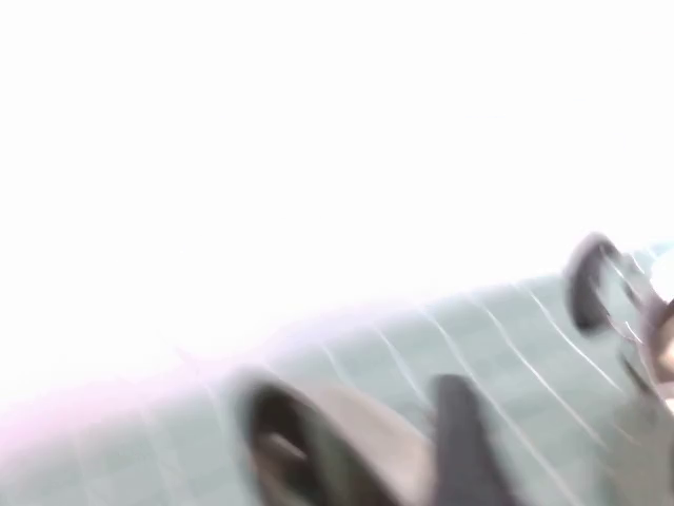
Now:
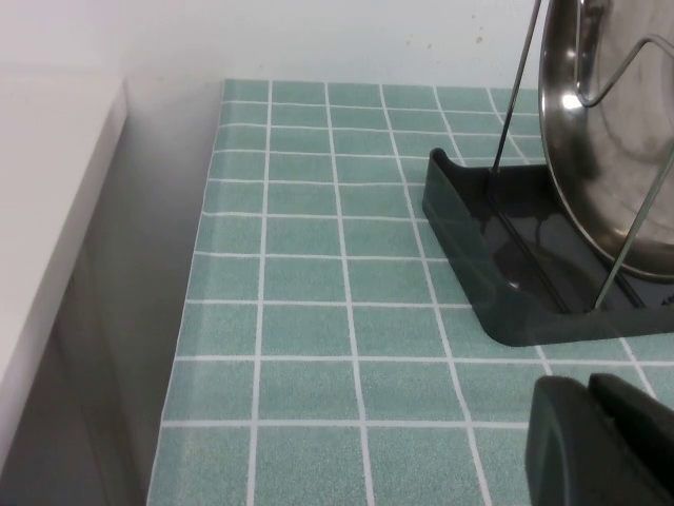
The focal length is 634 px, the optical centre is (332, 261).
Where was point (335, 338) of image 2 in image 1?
out of view
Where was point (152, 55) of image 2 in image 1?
out of view
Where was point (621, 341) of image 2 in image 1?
out of view
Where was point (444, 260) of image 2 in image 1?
out of view
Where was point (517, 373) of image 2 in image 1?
out of view
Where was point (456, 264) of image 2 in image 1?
out of view
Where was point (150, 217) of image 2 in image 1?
out of view
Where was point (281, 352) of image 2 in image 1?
out of view
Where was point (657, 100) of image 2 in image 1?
out of view
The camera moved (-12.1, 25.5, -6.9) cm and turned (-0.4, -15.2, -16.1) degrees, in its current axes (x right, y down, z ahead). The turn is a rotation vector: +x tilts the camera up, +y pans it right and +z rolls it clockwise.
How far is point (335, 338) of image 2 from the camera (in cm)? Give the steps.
Match in image 1: out of view, so can't triangulate
Depth by eye ≈ 35.2 cm
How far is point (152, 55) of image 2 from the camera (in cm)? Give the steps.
Match in image 1: out of view, so can't triangulate
Depth by eye ≈ 57.2 cm
